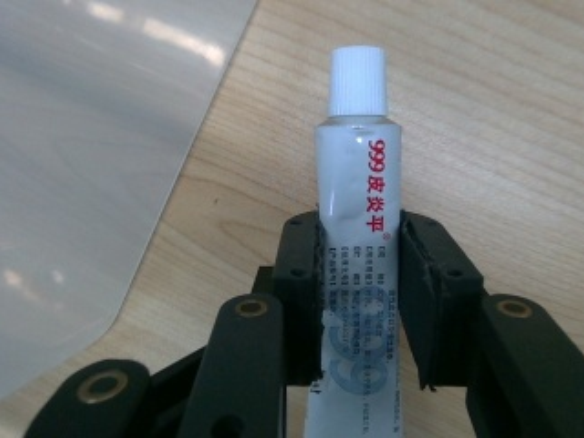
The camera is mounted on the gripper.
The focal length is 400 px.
From this vantage point, how far off is the point at [274, 230]? (Unit: inches) Reply in plain English.
Approximately 5.5 inches.
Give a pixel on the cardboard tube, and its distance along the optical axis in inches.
This photo doesn't show any cardboard tube.
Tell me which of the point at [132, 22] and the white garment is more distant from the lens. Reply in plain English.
The camera can't see the white garment from here.
Where in the image do you see the ointment tube, and how far from the camera (in inches)?
[354, 238], 3.6 inches
